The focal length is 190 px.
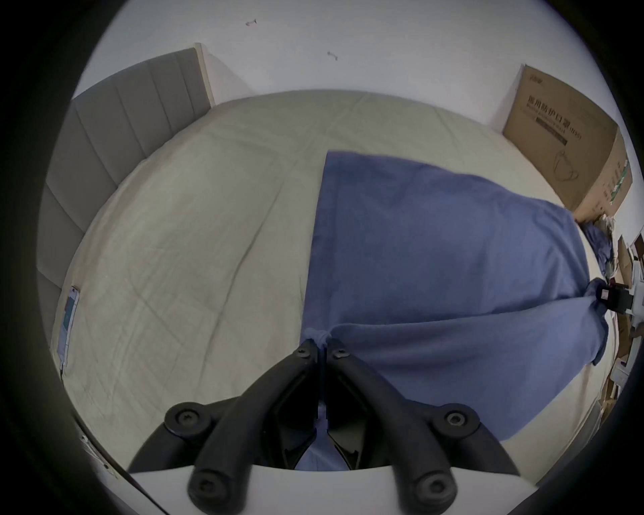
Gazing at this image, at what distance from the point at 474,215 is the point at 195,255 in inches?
12.74

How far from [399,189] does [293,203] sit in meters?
0.123

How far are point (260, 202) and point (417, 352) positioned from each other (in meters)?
0.209

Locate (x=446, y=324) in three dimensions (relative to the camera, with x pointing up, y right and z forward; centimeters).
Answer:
(-5.3, 9.9, 12.6)

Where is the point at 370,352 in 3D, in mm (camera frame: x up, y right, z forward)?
(-67, 34, 121)

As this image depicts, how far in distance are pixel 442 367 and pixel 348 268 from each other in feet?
0.366

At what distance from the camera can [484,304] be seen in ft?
0.431

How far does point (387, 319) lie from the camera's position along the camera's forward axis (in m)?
0.131

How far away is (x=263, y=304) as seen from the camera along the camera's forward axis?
140mm

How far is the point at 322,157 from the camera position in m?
0.248

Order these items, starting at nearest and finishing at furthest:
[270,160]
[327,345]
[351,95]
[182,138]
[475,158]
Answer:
[327,345] < [270,160] < [475,158] < [182,138] < [351,95]

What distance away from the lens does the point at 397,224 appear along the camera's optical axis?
0.177 m

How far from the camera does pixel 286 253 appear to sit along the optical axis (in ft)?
0.537

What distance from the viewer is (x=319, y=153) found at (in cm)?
25.5

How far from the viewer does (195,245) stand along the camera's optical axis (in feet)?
0.563

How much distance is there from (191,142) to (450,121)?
78.9 centimetres

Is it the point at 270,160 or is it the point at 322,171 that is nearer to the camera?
the point at 322,171

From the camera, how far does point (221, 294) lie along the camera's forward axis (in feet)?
0.471

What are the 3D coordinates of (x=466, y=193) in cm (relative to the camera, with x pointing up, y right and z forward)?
(9.0, 19.9, 20.6)

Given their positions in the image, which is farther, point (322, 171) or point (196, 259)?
point (322, 171)

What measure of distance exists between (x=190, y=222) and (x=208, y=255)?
0.221 ft

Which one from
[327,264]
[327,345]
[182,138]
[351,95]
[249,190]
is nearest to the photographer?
[327,345]

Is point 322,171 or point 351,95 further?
point 351,95
